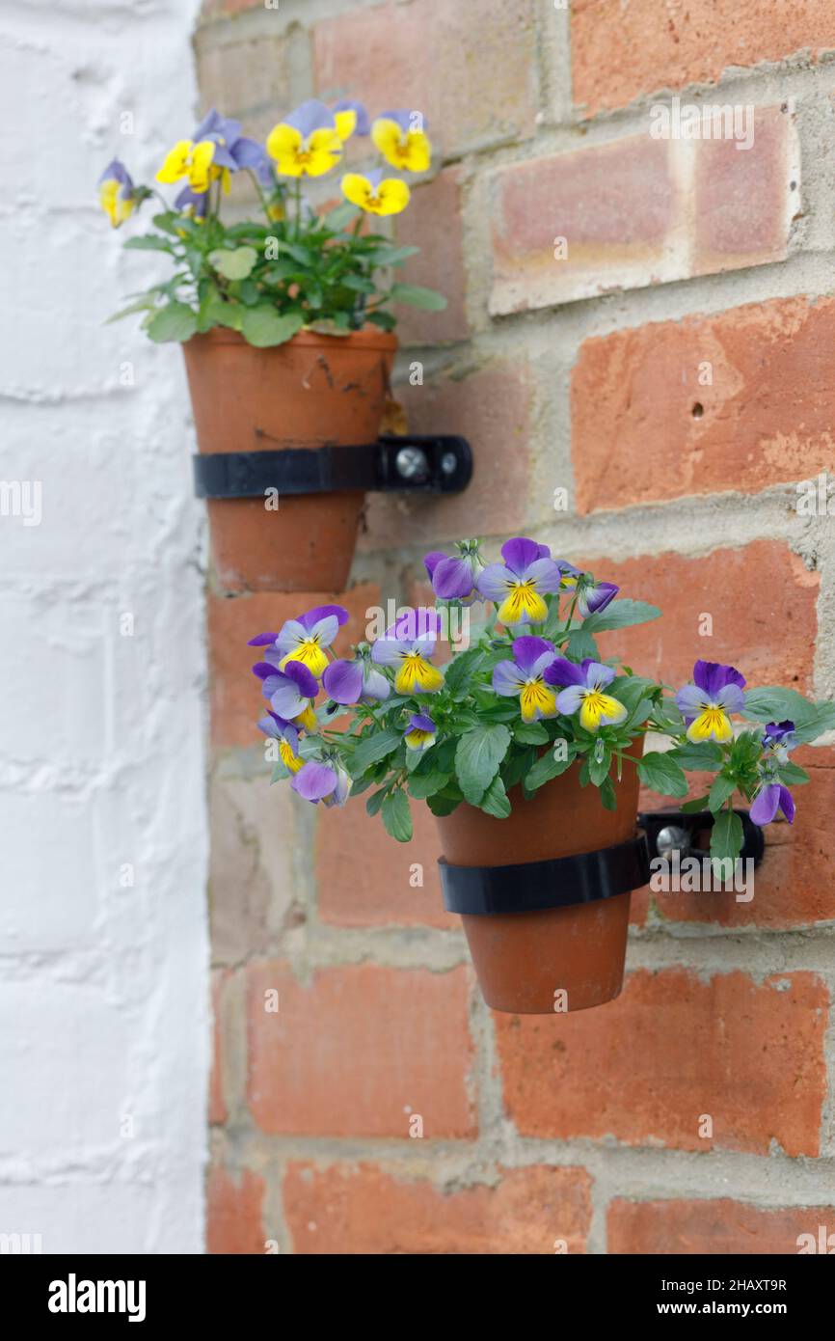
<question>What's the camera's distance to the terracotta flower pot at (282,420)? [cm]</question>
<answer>around 100.1 cm</answer>
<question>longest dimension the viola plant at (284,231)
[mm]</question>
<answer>around 131 mm</answer>
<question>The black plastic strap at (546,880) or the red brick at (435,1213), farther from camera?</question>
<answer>the red brick</answer>
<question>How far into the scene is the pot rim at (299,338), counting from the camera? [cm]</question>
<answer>around 100.0 cm</answer>
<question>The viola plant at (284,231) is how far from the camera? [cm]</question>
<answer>around 100.8 cm</answer>
